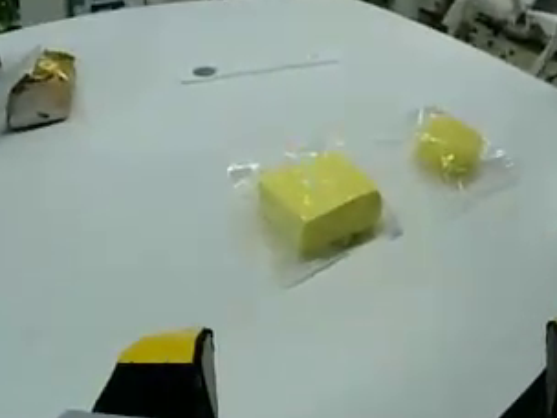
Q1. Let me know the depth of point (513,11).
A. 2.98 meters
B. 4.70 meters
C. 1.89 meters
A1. A

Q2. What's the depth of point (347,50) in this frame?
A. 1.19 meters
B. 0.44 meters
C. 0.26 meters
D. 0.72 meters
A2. D

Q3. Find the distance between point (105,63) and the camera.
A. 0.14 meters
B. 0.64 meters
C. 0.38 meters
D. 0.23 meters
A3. B

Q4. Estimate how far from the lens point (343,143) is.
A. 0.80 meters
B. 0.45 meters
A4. B

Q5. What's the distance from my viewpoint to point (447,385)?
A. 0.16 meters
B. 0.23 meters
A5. B

